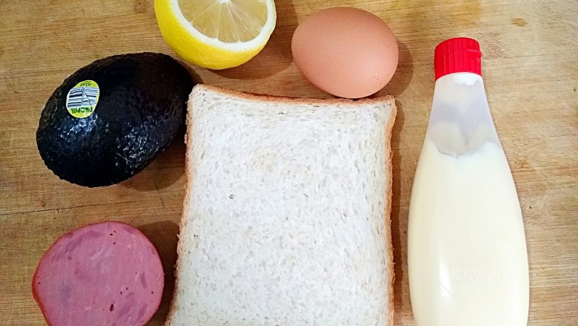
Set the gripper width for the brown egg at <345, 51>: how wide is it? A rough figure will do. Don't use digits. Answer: two inches
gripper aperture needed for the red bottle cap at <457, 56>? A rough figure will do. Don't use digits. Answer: one inch
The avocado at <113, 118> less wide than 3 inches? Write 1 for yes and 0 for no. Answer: 1
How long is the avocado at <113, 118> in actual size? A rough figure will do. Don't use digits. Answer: four inches
